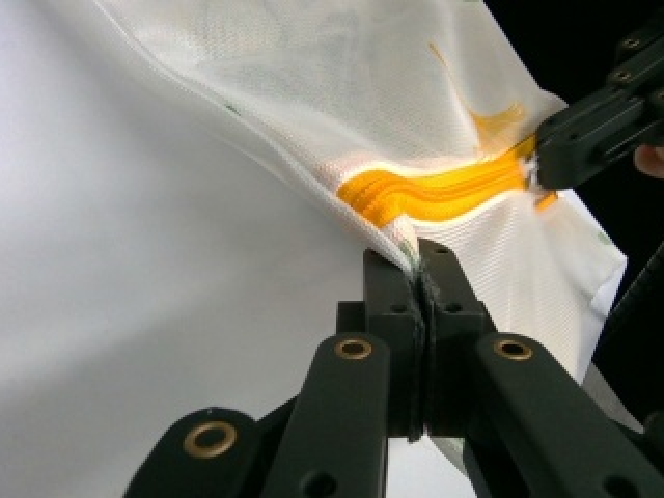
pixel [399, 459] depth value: 16.0 centimeters.
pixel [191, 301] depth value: 15.2 centimeters.
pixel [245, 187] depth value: 19.2 centimeters.
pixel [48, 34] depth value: 17.7 centimeters.
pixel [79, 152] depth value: 15.7 centimeters.
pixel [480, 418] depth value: 7.1 centimeters.
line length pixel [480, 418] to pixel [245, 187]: 14.5 centimeters.
